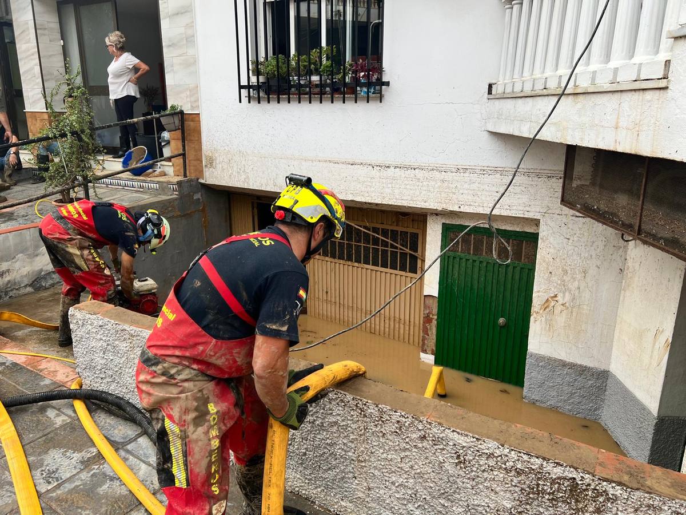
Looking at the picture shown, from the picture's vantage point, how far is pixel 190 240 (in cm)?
814

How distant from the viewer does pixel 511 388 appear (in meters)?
6.48

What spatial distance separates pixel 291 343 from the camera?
7.19ft

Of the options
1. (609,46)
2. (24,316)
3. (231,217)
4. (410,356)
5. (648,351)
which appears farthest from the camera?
(231,217)

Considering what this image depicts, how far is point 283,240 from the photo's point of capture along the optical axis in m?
2.39

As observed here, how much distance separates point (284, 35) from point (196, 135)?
213 centimetres

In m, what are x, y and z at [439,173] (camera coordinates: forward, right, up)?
(6.05, 1.12, 0.98)

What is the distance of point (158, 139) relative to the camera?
9.26m

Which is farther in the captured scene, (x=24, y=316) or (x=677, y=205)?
(x=24, y=316)

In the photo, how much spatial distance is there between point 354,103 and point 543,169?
238 cm

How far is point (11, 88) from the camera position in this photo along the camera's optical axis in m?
11.6

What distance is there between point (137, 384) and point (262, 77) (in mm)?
5665

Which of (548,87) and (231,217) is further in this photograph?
(231,217)

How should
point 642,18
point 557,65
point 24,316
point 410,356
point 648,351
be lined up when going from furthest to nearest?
point 410,356 → point 24,316 → point 648,351 → point 557,65 → point 642,18

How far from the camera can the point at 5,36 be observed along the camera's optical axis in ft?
36.8

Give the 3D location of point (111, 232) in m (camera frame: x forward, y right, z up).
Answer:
(5.08, -2.25, 0.24)

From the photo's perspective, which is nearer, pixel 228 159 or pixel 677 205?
pixel 677 205

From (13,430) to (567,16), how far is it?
4.85m

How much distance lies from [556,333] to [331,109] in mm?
3790

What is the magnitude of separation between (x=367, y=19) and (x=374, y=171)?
1.75 m

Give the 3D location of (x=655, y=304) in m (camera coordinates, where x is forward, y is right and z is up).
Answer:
(4.71, 2.82, -0.43)

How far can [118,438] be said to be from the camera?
3643mm

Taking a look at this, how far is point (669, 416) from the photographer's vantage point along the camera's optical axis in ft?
15.0
